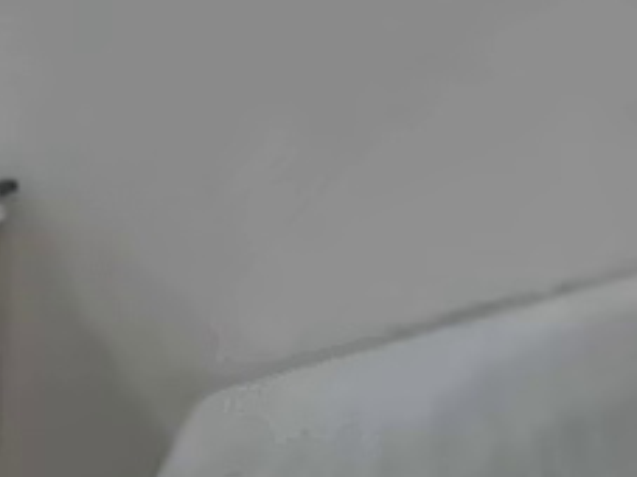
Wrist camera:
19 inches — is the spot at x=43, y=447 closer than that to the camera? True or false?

False.

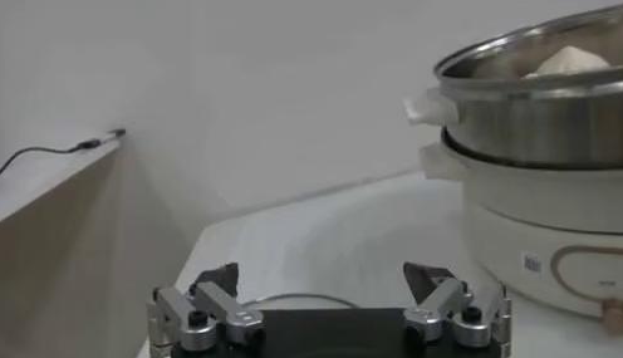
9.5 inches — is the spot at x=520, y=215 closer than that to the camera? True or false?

False.

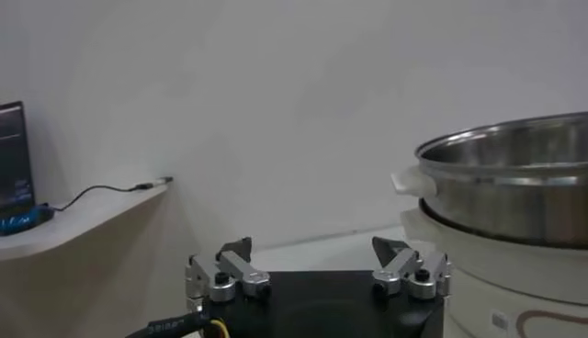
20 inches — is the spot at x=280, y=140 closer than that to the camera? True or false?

False.

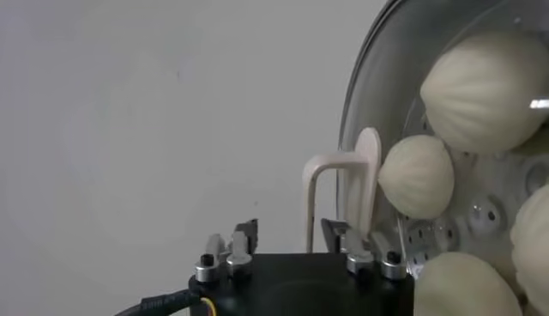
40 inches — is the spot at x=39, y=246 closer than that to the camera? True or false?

True.

